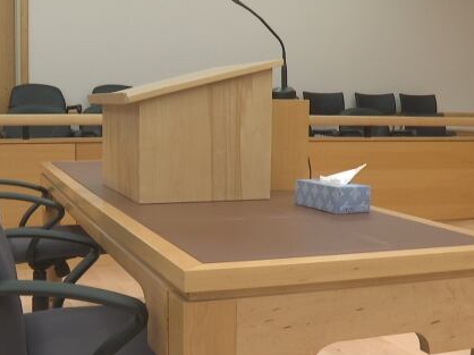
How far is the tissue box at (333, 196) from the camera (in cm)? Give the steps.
Edge pixels: (294, 194), (370, 201)
True size ≈ 17.7 cm
Apparent size = √((370 - 294)² + (201 - 194)²) = 76 px
Focal length ≈ 770 px
Distance from the camera = focal length × true size / apparent size = 770 × 17.7 / 76 = 179.3 cm
